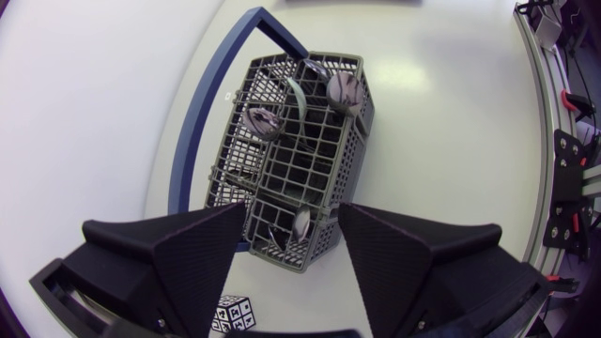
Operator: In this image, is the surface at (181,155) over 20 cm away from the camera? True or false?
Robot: False.
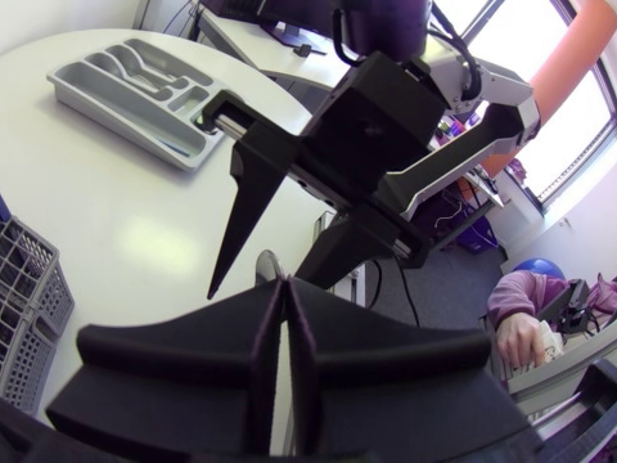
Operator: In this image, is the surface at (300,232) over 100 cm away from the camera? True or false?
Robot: False.
